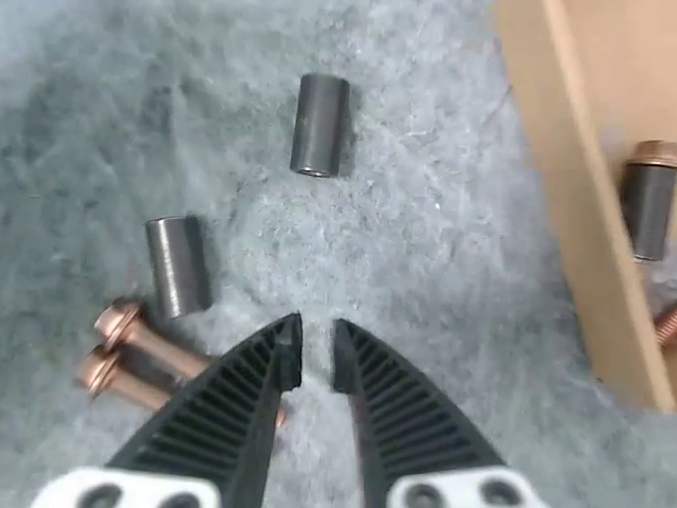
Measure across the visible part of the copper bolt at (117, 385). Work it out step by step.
Actual span ≈ 2.8 cm
Opposite edges: (84, 358), (145, 407)
Apparent span = √((145 - 84)² + (407 - 358)²) = 78 px
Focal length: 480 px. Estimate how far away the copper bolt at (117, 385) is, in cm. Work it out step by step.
Distance = focal length × actual span / apparent span = 480 × 2.8 / 78 = 17.2 cm
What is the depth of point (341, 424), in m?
0.192
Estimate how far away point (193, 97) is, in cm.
18.5
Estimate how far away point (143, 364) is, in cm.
18.7
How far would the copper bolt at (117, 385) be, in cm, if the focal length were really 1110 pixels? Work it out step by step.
Distance = focal length × actual span / apparent span = 1110 × 2.8 / 78 = 39.8 cm
